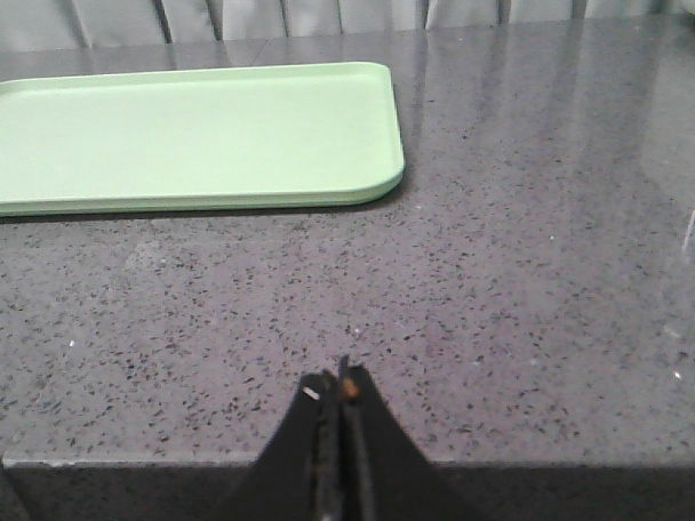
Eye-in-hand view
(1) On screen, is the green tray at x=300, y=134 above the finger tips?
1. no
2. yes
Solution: 2. yes
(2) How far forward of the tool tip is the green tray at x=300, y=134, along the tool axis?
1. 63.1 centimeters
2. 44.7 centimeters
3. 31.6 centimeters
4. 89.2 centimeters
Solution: 3. 31.6 centimeters
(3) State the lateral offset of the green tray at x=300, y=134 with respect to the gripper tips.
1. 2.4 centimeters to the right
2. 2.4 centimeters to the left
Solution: 2. 2.4 centimeters to the left
